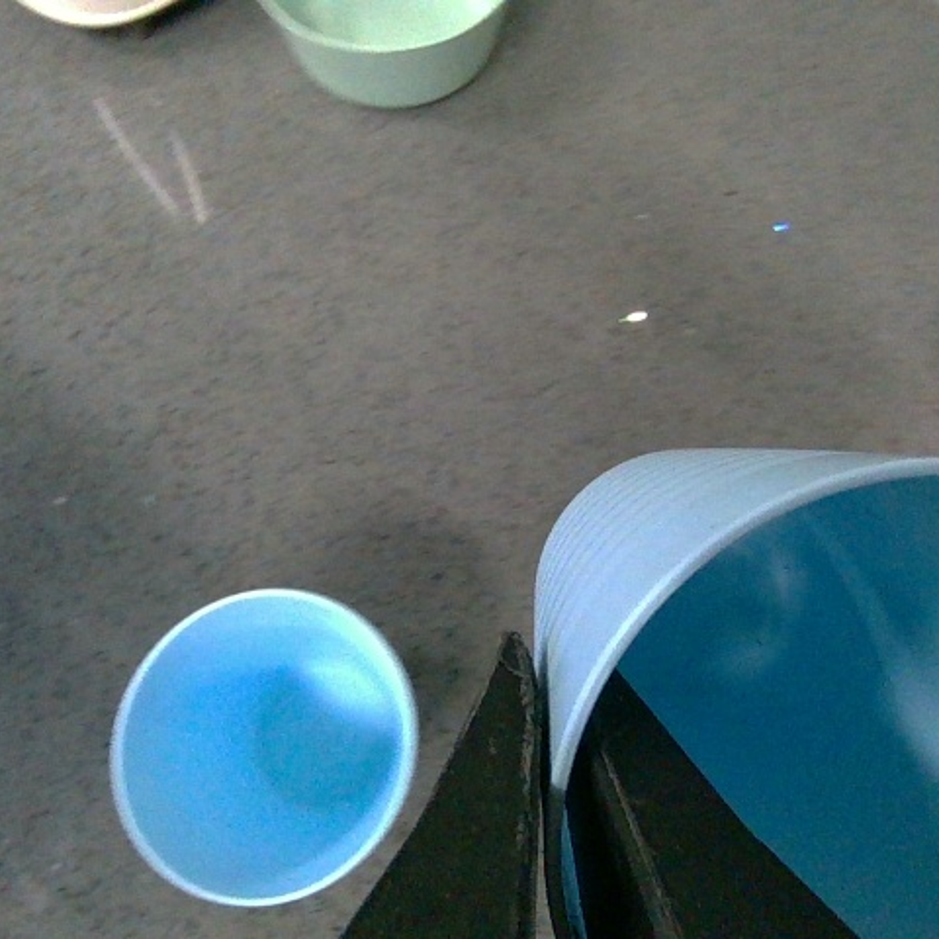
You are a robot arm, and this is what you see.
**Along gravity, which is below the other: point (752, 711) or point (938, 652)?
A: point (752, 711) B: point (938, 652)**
A

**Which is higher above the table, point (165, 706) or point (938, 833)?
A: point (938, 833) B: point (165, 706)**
A

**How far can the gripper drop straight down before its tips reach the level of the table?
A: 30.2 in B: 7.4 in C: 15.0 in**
B

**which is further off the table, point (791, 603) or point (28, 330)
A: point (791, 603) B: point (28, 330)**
A

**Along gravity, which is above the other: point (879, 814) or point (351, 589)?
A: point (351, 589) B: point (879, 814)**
B

